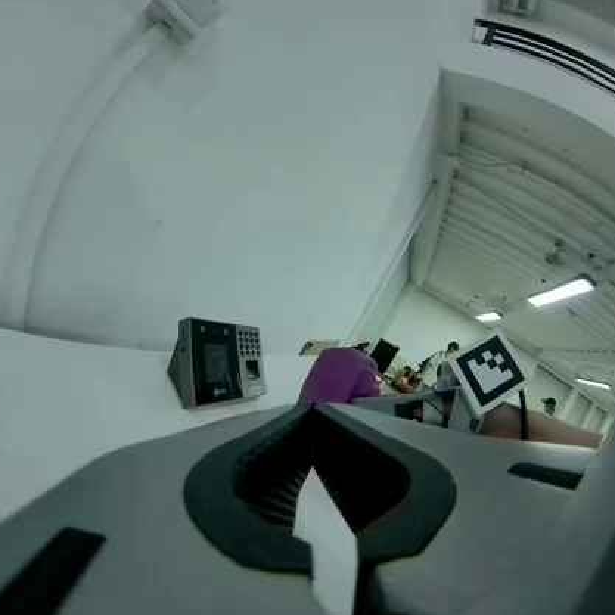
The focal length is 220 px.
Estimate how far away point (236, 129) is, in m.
0.345
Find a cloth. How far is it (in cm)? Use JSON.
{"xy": [339, 373], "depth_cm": 26.6}
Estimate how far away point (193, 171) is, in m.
0.332
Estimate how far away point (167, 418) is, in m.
0.243
